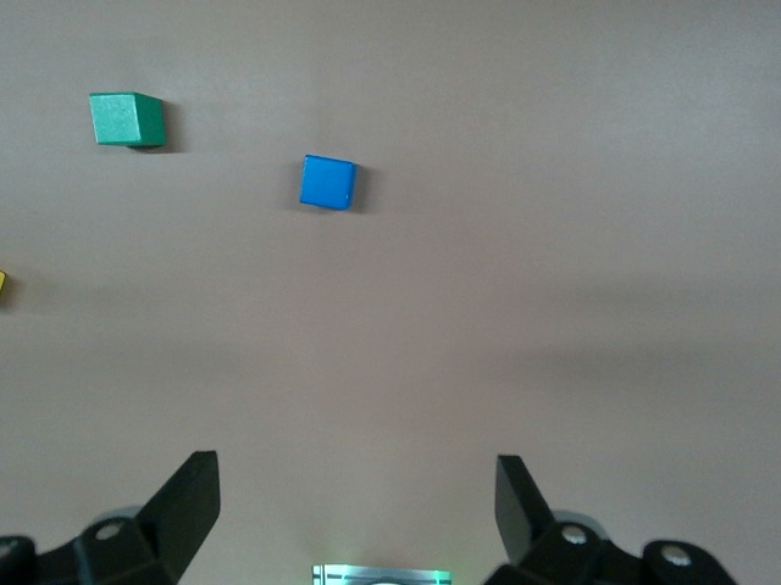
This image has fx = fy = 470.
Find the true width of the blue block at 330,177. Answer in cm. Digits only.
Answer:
5.2
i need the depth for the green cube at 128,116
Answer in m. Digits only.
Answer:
0.470
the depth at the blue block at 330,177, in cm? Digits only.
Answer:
47.8
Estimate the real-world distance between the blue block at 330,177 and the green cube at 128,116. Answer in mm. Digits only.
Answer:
211
